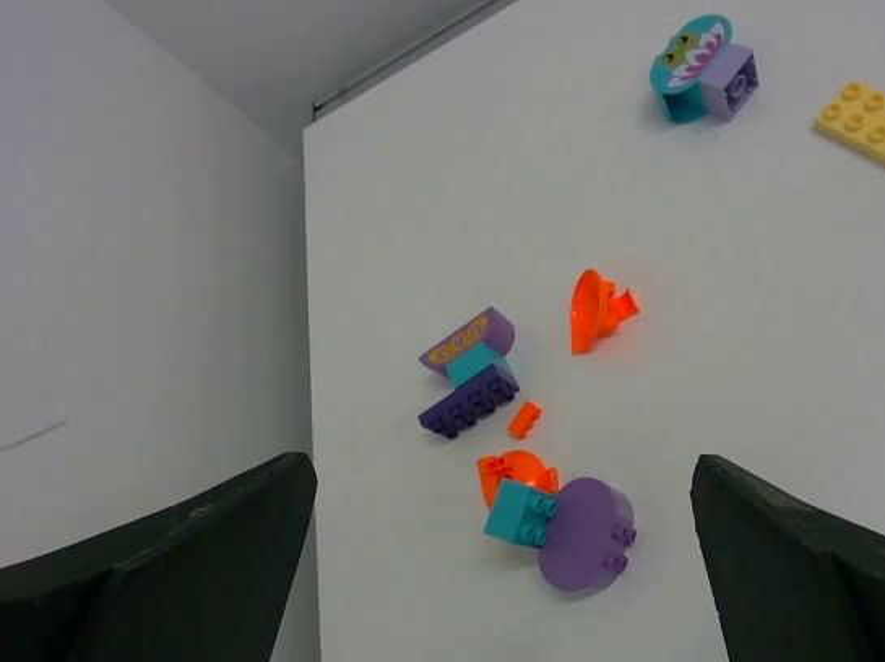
Query: Ignoring the half of the frame that the small orange lego @ [596, 312] is missing from, which half remains to look at, left or right?
Result: right
Query: Treated as a south-up map, would the teal brick @ [522, 511] lie to the south of the small orange lego @ [596, 312]?
Result: no
